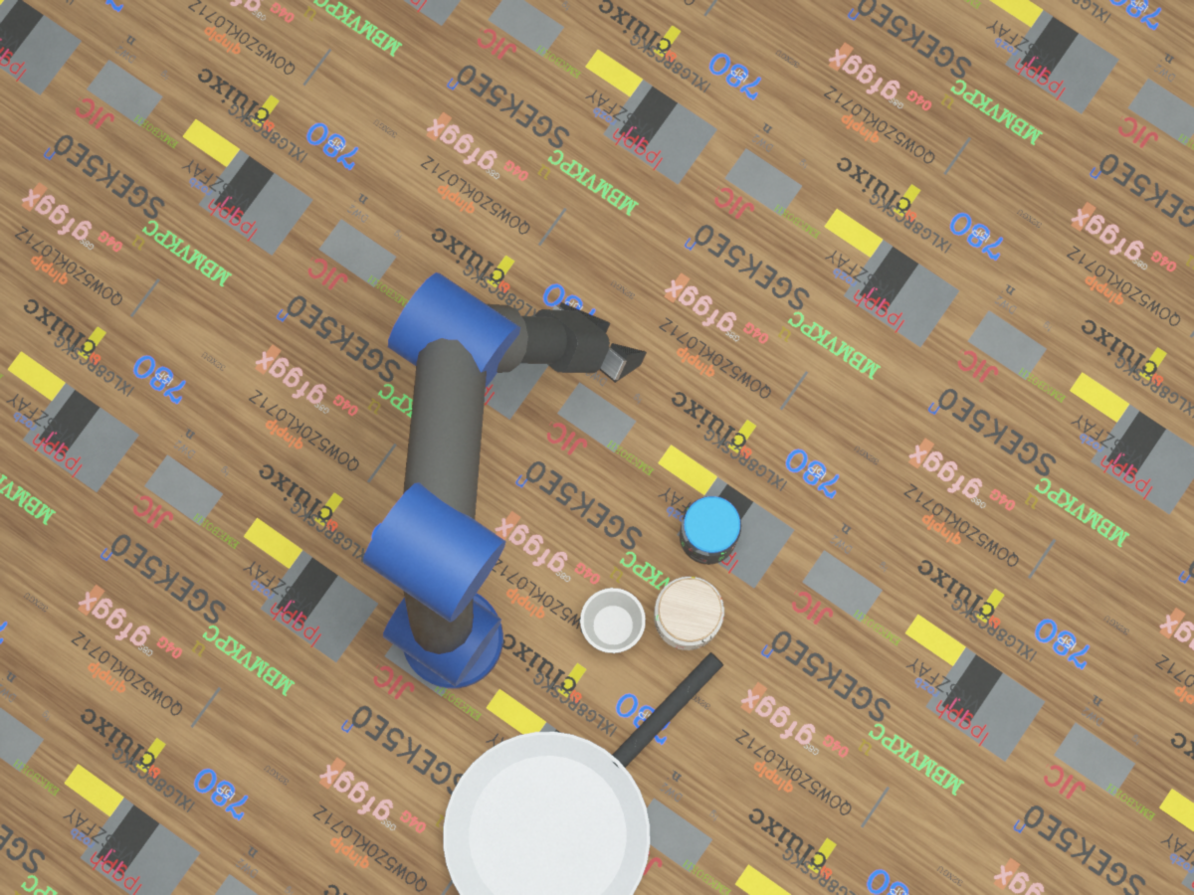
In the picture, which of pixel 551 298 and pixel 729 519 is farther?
pixel 551 298

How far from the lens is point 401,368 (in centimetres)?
267.9

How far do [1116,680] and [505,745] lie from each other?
73.1cm

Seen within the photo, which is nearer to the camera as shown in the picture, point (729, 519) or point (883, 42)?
point (729, 519)

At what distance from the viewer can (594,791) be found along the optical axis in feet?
8.506

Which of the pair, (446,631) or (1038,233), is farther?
(1038,233)

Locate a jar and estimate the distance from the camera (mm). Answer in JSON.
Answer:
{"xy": [689, 613], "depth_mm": 2519}

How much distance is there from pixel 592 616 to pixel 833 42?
30.69 inches

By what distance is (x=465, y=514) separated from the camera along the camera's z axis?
6.700ft

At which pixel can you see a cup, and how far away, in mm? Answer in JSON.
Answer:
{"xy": [612, 621], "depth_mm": 2624}

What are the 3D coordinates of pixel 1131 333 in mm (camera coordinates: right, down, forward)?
(653, -139, 2676)

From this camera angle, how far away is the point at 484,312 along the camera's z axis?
7.108 feet

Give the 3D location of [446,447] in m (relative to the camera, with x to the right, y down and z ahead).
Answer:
(-0.142, 0.000, 2.072)

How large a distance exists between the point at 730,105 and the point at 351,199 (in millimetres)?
485

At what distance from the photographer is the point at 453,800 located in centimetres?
255.3

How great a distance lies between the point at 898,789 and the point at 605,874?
1.185 feet

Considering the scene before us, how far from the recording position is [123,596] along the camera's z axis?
263.9cm

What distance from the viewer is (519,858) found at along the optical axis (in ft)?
8.469

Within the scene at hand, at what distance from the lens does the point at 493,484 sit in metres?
2.655
